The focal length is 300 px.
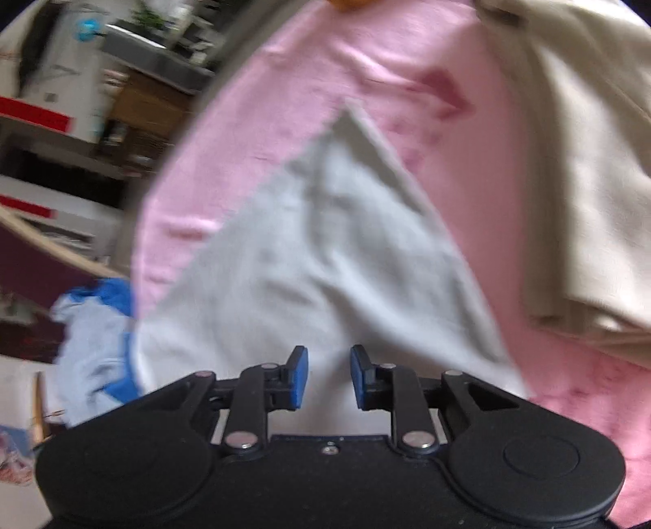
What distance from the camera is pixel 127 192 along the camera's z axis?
2944 millimetres

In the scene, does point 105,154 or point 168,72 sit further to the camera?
point 105,154

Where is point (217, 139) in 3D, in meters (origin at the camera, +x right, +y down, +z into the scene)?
(-0.159, -0.193, 0.366)

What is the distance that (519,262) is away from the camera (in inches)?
4.58

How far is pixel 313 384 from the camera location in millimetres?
172

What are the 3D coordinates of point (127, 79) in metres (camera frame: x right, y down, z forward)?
(-1.434, -1.401, 1.401)

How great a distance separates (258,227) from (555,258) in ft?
0.683

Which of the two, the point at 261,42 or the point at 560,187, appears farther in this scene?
the point at 261,42

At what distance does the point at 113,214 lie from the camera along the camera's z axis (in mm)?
2940

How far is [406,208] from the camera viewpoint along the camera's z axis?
0.158 m

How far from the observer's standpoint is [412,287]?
143mm

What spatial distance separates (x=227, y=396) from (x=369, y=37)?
301mm

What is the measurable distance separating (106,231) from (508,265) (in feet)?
13.418

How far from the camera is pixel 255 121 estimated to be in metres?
0.303

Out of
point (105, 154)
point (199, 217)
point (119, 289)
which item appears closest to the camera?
point (199, 217)

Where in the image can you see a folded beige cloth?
(590, 183)

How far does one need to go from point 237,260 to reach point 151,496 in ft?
0.745

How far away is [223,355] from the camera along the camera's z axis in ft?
0.787
